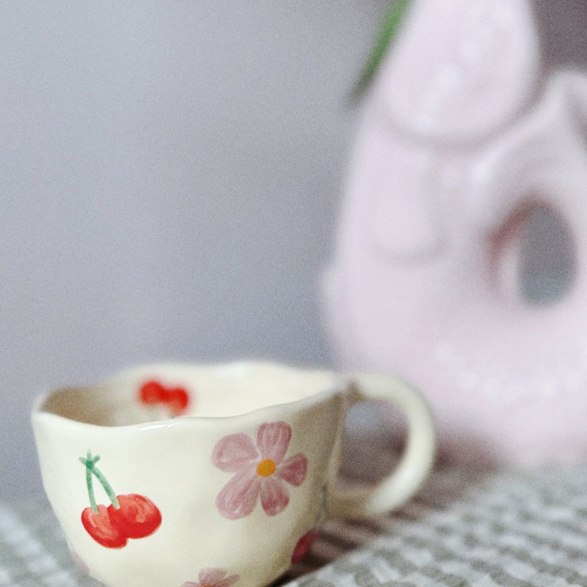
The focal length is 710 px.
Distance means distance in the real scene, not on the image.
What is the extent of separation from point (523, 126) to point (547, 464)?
0.23 m

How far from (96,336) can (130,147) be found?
0.14 m

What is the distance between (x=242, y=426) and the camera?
0.28 m

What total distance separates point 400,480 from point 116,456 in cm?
16

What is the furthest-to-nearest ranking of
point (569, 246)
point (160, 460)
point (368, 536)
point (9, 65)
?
point (569, 246) → point (9, 65) → point (368, 536) → point (160, 460)

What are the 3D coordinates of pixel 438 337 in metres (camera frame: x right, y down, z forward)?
(0.10, 0.03, 0.49)

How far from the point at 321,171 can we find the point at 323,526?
1.14 ft

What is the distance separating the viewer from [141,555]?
29 cm

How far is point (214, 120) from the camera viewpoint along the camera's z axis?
0.56 meters

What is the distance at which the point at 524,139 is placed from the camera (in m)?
0.47

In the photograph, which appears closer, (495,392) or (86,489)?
(86,489)

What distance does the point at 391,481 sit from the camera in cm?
37

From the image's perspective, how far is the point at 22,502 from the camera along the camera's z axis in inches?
17.2

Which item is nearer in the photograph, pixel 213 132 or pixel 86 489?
pixel 86 489

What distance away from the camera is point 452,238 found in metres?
0.49

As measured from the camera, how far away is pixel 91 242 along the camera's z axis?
509 millimetres

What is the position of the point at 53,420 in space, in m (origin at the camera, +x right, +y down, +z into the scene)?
(-0.10, 0.05, 0.29)

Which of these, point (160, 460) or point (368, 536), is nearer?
point (160, 460)

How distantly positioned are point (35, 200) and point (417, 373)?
0.29 m

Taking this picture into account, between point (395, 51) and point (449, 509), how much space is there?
12.6 inches

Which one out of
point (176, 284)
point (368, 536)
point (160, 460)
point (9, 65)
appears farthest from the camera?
point (176, 284)

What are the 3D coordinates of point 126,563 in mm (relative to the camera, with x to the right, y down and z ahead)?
(-69, 111, 293)

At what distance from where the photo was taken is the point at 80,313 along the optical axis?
0.51 metres
